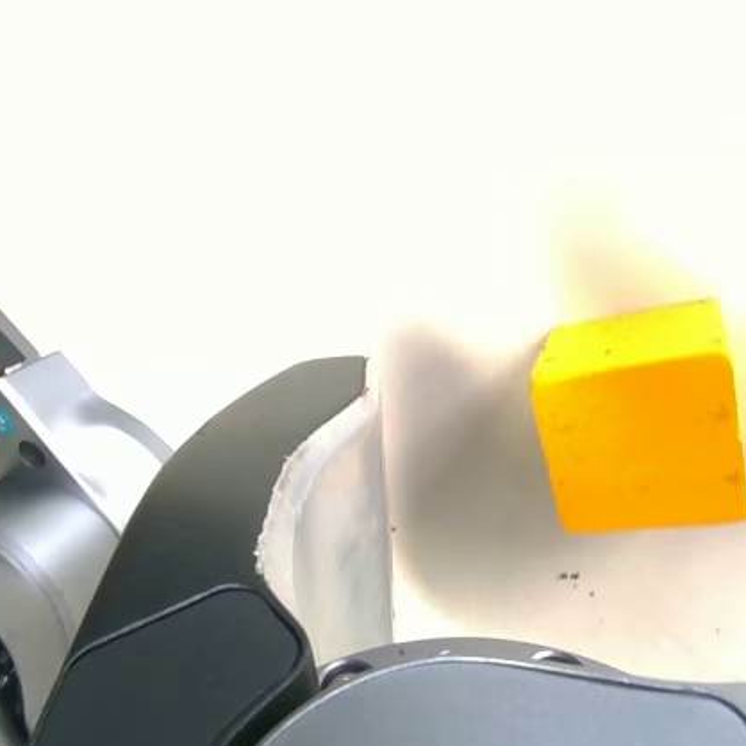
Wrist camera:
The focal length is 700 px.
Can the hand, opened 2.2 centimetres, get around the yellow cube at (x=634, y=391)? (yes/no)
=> No
